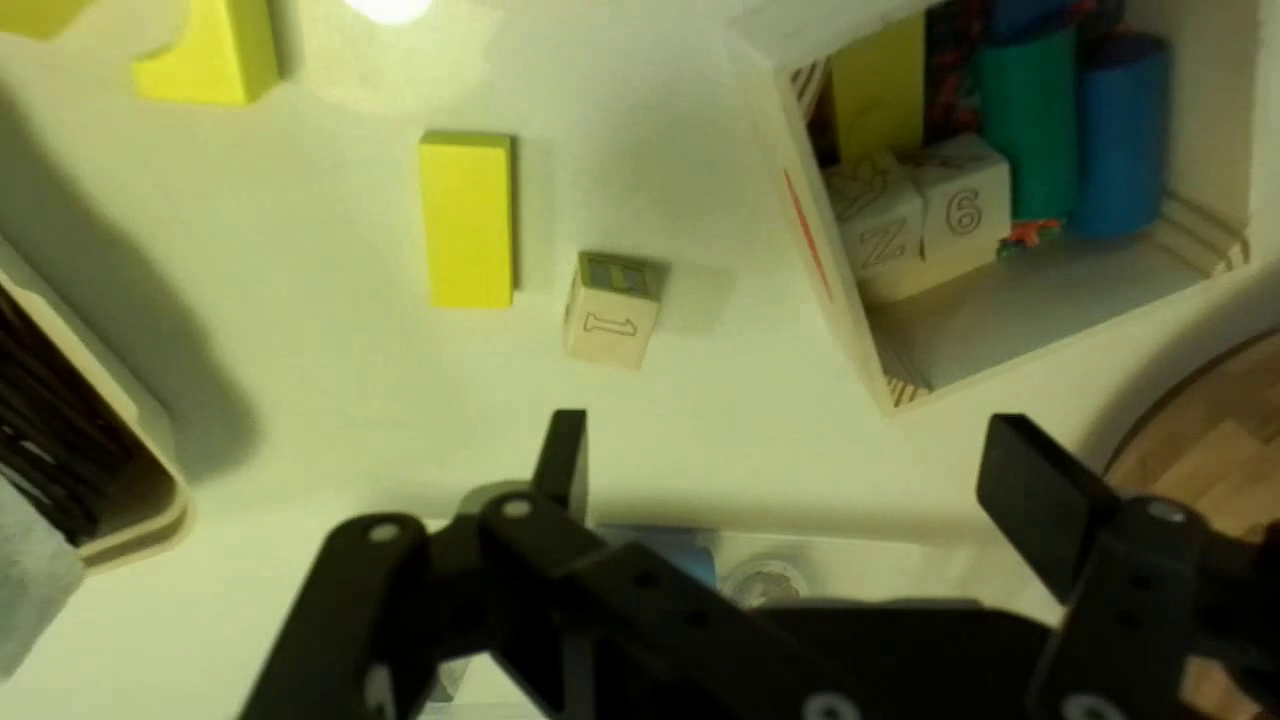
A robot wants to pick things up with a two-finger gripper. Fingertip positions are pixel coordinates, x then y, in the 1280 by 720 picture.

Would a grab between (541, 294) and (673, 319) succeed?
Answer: Yes

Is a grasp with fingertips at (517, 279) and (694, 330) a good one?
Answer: Yes

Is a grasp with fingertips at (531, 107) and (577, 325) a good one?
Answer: No

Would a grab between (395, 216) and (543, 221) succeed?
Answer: Yes

